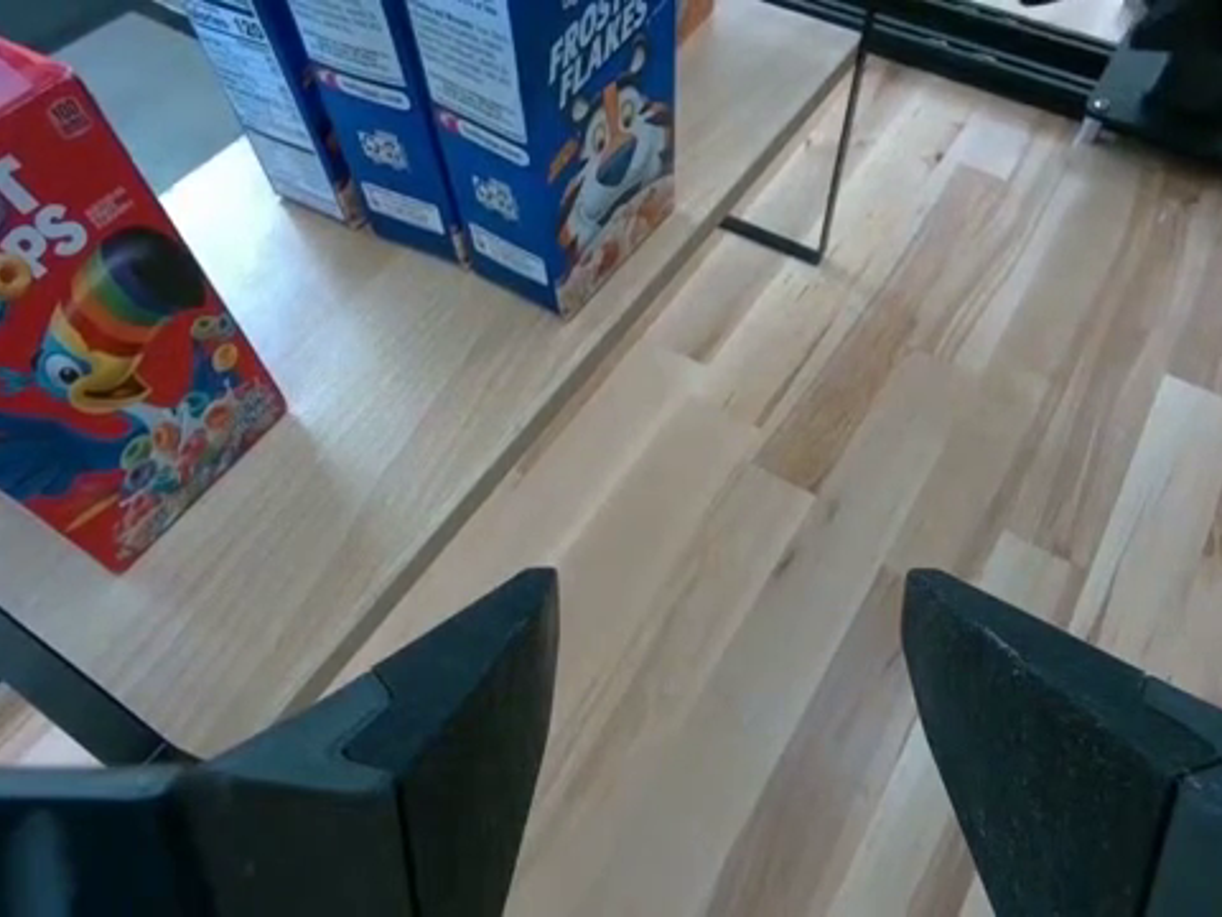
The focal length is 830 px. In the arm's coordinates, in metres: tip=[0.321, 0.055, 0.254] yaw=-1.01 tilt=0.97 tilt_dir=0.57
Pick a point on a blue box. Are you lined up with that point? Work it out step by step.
Blue box: at (546, 67)
Going straight down, the gripper lands at: (704, 903)
Offset right in the picture ≈ -0.042 m
Offset up in the picture ≈ 0.166 m
Picture right, in the arm's axes = (cos(yaw), sin(yaw)) = (cos(-1.01), sin(-1.01)) = (0.532, -0.847)
Picture up, in the arm's axes = (-sin(yaw), cos(yaw)) = (0.847, 0.532)
Move = offset right × picture right + offset up × picture up = -0.042 × (0.532, -0.847) + 0.166 × (0.847, 0.532) = (0.118, 0.124) m
Target = tip + move = (0.321, 0.055) + (0.118, 0.124) = (0.439, 0.179) m
Length of the move = √(0.118² + 0.124²) = 0.171 m
Lined up (within 0.02 m)? 0.171 ≥ 0.02, so no
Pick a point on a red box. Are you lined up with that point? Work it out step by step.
Red box: at (54, 360)
Going straight down, the gripper lands at: (704, 903)
Offset right in the picture ≈ -0.157 m
Offset up in the picture ≈ 0.086 m
Picture right, in the arm's axes = (cos(yaw), sin(yaw)) = (cos(-1.01), sin(-1.01)) = (0.532, -0.847)
Picture up, in the arm's axes = (-sin(yaw), cos(yaw)) = (0.847, 0.532)
Move = offset right × picture right + offset up × picture up = -0.157 × (0.532, -0.847) + 0.086 × (0.847, 0.532) = (-0.011, 0.179) m
Target = tip + move = (0.321, 0.055) + (-0.011, 0.179) = (0.310, 0.234) m
Length of the move = √((-0.011)² + 0.179²) = 0.179 m
Lined up (within 0.02 m)? 0.179 ≥ 0.02, so no
